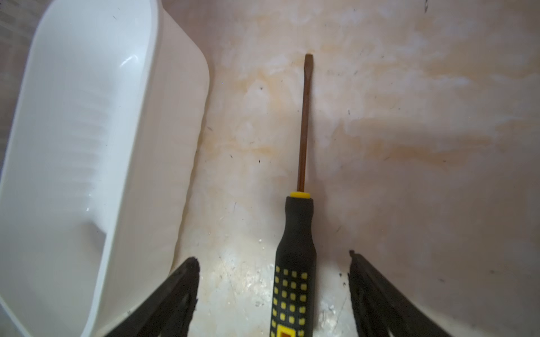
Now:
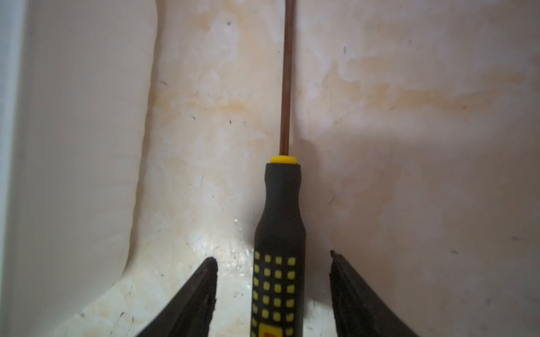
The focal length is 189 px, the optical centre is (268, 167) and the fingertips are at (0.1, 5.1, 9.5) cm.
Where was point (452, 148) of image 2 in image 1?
[436, 193]
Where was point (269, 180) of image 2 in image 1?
[288, 210]
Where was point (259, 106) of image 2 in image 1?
[282, 150]
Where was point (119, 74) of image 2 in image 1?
[183, 127]
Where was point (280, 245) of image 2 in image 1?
[295, 261]
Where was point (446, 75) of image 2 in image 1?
[429, 135]
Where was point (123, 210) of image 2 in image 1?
[171, 226]
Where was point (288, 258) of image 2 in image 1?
[301, 273]
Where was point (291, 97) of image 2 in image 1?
[307, 145]
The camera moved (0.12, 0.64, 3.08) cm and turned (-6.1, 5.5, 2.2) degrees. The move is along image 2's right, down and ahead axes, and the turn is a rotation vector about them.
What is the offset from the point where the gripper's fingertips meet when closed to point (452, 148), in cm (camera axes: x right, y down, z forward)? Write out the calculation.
Same point in image 1: (436, 193)
Lens distortion: small
Corrected for the turn = (436, 193) rotated by (6.1, -5.5, -2.2) degrees = (405, 166)
Parallax in x = 405 - 452 = -47 px
Pixels from centre = 405 - 268 = 137 px
Depth = (focal length * move right - pixels from centre * move ahead) / parallax = (189 * 0.12 - 137 * 3.08) / (-47) = (22.68 - 421.96) / (-47) = -399.28 / (-47) = 8.5 cm
Right of the camera = (x - centre x) * depth / focal length = (452 - 268) * 8.5 / 189 = 8.3 cm
Down from the camera = (y - centre y) * depth / focal length = (148 - 167) * 8.5 / 189 = -0.9 cm
Offset = (right, down, depth) - fingertips = (8.3, -0.9, 8.5) - (0.1, 5.1, 9.5) = (8.2, -6.0, -1.0) cm
Between the fingers? no
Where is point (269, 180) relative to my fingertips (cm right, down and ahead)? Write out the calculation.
Same point in image 1: (288, 210)
Lens distortion: small
Corrected for the turn = (288, 210) rotated by (6.1, -5.5, -2.2) degrees = (271, 189)
Parallax in y = 189 - 180 = 9 px, too small to triangulate
Depth by eye ~ 9.0 cm
Right of the camera = (x - centre x) * depth / focal length = (269 - 268) * 9.0 / 189 = 0.0 cm
Down from the camera = (y - centre y) * depth / focal length = (180 - 167) * 9.0 / 189 = 0.6 cm
Offset = (right, down, depth) - fingertips = (0.0, 0.6, 9.0) - (0.1, 5.1, 9.5) = (-0.1, -4.5, -0.5) cm
Between the fingers? no
